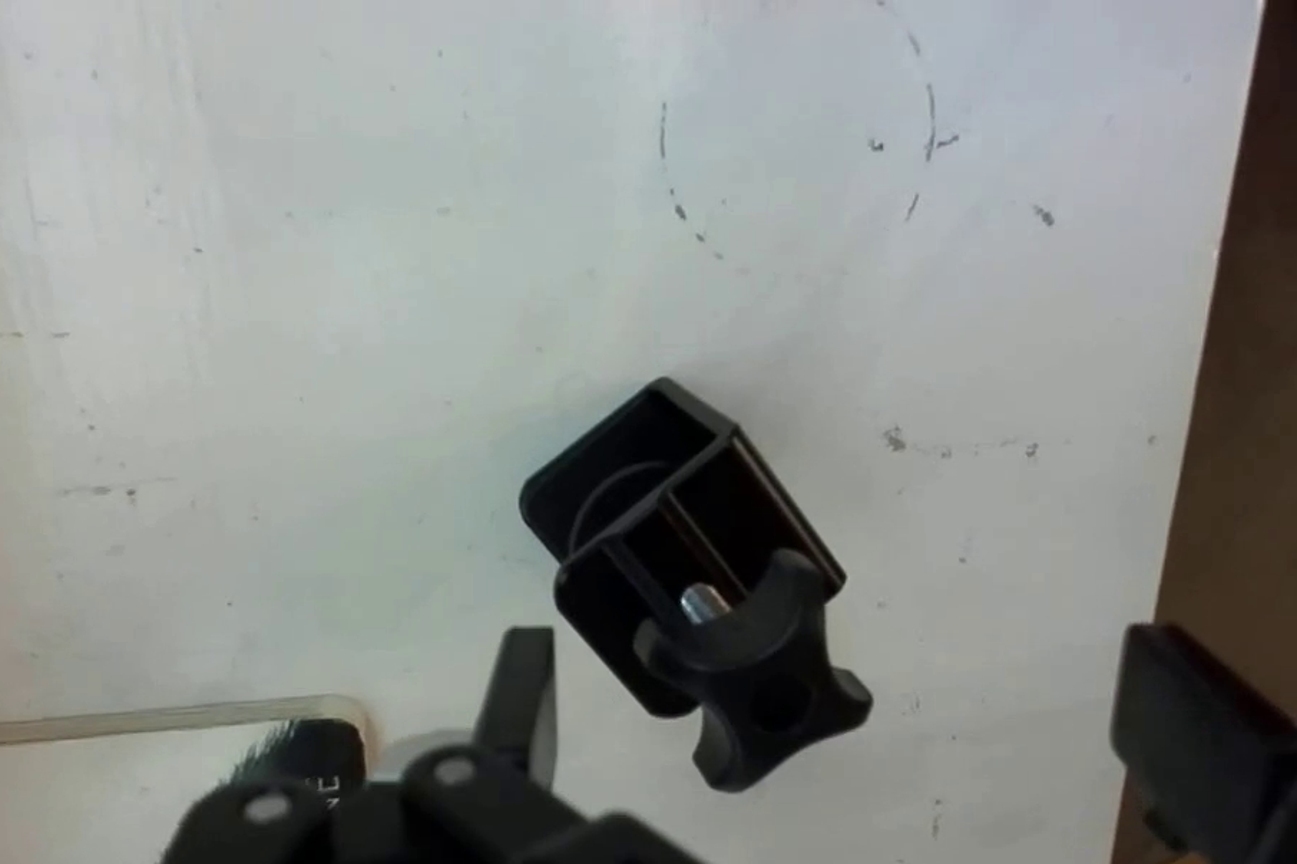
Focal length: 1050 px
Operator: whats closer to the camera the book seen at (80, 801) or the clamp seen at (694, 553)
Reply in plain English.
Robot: Measured from the camera, the closer of the book seen at (80, 801) and the clamp seen at (694, 553) is the clamp.
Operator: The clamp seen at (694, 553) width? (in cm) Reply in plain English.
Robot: To fit around the clamp seen at (694, 553), the fingers should spread 5.4 centimetres.
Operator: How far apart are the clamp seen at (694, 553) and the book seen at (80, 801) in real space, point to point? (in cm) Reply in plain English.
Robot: The direct distance between the clamp seen at (694, 553) and the book seen at (80, 801) works out to 17.9 centimetres.
